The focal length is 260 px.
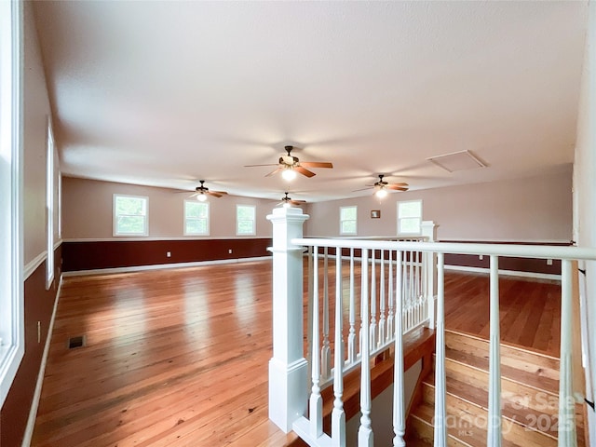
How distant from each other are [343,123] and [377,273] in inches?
146

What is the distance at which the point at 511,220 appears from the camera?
18.5 feet

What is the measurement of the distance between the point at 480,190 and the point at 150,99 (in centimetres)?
678

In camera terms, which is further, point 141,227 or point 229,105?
point 141,227

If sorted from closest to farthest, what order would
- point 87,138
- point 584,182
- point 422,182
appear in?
point 584,182 < point 87,138 < point 422,182

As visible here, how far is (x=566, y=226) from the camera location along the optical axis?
5.01 meters

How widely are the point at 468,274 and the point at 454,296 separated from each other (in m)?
2.38

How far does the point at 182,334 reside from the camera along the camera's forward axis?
2588 millimetres

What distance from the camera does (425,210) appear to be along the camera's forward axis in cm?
699

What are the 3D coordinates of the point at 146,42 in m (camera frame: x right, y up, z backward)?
(-0.95, 1.14, -1.62)

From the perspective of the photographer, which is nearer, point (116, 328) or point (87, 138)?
point (116, 328)

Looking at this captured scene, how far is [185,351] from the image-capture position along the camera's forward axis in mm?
2234

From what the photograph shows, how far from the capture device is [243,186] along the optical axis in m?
6.73

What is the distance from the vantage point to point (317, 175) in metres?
5.34

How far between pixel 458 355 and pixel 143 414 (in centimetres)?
276

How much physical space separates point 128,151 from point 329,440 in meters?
4.20

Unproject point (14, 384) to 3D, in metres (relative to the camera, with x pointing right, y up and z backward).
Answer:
(-1.15, -0.65, -1.04)

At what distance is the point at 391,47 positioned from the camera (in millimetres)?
1672

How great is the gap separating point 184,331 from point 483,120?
3833 millimetres

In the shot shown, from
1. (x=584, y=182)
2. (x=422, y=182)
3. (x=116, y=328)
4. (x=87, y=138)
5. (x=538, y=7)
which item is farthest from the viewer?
(x=422, y=182)

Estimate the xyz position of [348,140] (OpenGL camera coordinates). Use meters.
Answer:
(0.66, 1.08, -3.34)

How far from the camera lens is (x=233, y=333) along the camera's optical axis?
260cm

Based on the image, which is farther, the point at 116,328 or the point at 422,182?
the point at 422,182
